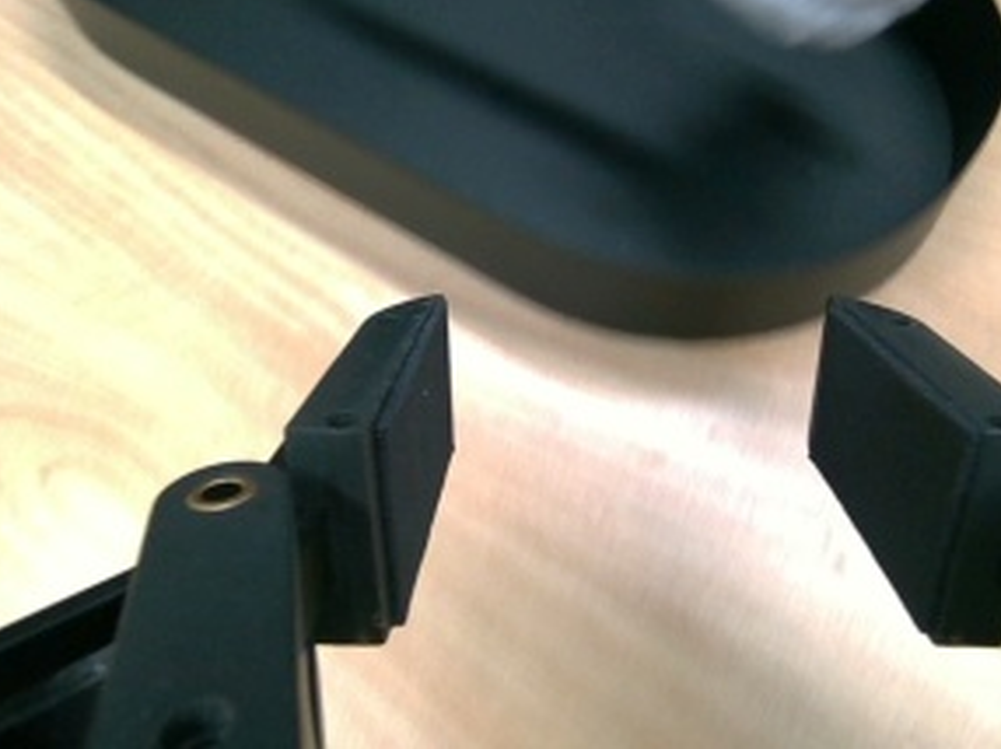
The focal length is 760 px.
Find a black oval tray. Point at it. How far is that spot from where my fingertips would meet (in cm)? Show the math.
Where the fingertips would meet: pixel (632, 387), depth ≈ 11.2 cm
Black oval tray: pixel (691, 176), depth ≈ 19.9 cm
Forward = object depth - fingertip depth = 19.9 - 11.2 = 8.7 cm
Right of the fingertips ≈ 2.2 cm
Down from the fingertips ≈ -4.9 cm
Total distance = √(forward² + right² + down²) = √(8.7² + 2.2² + (-4.9)²) = 10.2 cm
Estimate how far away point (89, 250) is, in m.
0.193
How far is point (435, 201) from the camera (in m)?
0.168
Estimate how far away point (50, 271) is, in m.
0.190
